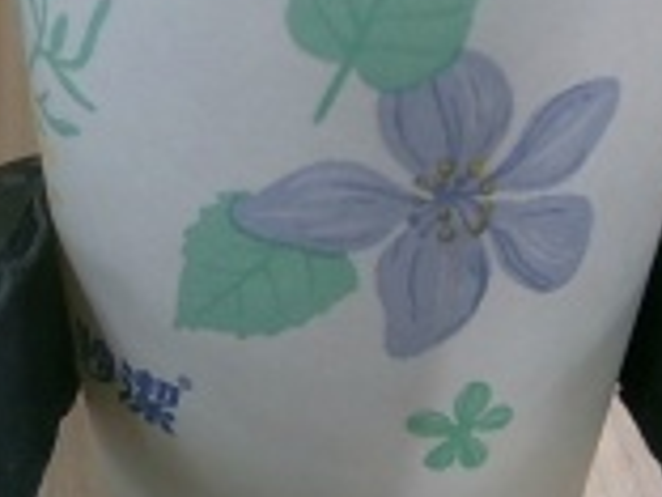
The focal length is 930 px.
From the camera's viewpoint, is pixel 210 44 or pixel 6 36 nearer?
pixel 210 44

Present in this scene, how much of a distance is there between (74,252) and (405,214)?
1.19 inches

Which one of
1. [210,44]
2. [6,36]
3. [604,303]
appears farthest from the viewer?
[6,36]

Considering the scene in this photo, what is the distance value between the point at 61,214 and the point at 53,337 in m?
0.012

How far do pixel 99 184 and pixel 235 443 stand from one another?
0.083ft

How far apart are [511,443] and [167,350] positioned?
31mm

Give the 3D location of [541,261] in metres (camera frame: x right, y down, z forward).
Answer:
(0.016, 0.001, 0.071)

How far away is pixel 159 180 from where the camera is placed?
0.218 ft

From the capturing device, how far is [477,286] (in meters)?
0.070

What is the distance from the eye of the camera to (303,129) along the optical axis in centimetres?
6.1

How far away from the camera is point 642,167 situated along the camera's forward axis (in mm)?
71

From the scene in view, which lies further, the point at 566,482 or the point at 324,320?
the point at 566,482

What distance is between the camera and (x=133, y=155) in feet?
0.217

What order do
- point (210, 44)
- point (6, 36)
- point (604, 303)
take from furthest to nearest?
point (6, 36), point (604, 303), point (210, 44)

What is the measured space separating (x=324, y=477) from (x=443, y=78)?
37 millimetres

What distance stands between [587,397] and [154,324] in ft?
0.130

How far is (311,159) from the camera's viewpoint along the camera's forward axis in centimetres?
6.3

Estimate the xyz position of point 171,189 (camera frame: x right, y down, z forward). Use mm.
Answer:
(-12, -4, 66)

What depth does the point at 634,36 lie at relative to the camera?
0.204 ft

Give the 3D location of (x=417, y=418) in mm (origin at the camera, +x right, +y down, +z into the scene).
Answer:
(7, 14, 77)

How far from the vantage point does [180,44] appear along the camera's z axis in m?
0.059

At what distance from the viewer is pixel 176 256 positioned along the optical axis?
0.230 feet

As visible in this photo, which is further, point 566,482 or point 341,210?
point 566,482
